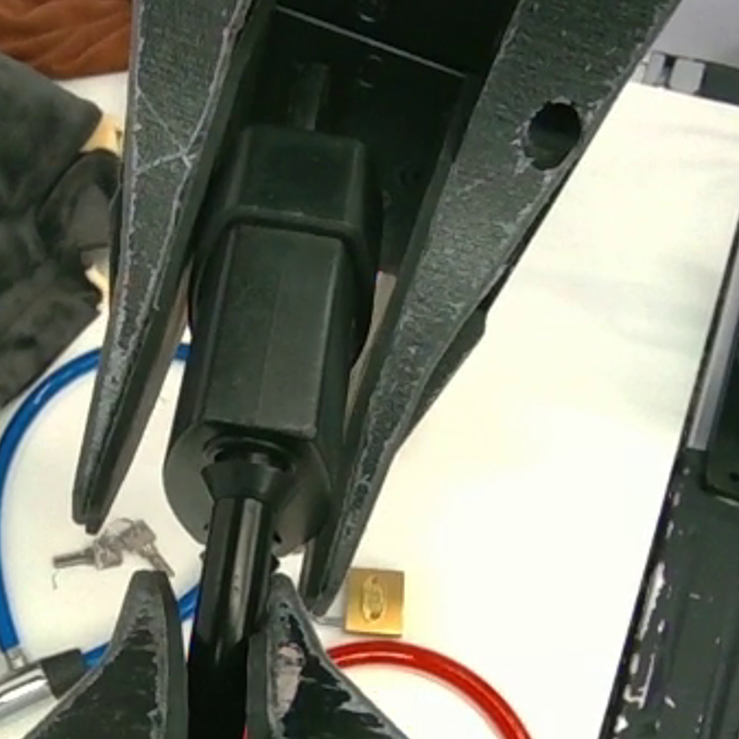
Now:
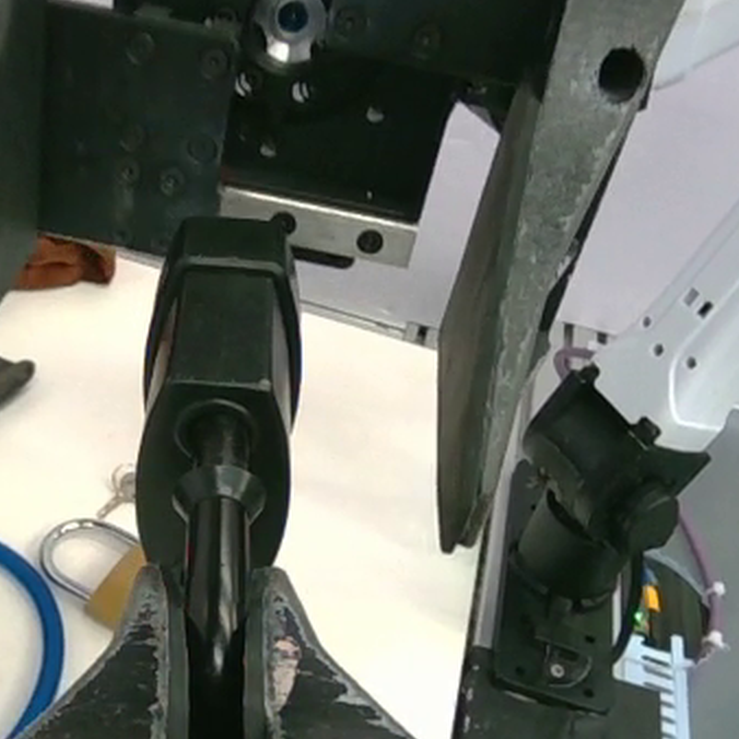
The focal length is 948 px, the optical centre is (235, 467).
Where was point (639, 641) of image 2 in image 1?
out of view
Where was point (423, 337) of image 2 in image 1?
[669, 70]
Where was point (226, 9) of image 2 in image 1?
moved
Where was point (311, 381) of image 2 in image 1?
hidden
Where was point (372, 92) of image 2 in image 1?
moved
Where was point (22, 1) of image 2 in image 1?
moved
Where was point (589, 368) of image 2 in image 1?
out of view
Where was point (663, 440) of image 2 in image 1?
out of view
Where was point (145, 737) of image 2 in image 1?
on the gripper
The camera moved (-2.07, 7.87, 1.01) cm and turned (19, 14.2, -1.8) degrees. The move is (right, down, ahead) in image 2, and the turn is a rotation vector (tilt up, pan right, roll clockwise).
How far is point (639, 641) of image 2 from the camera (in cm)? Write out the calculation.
In image 1: out of view, so can't triangulate
Depth by eye ≈ 58.1 cm
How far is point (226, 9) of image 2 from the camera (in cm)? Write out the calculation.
In image 1: it moved, so can't triangulate
Depth by eye ≈ 18.7 cm
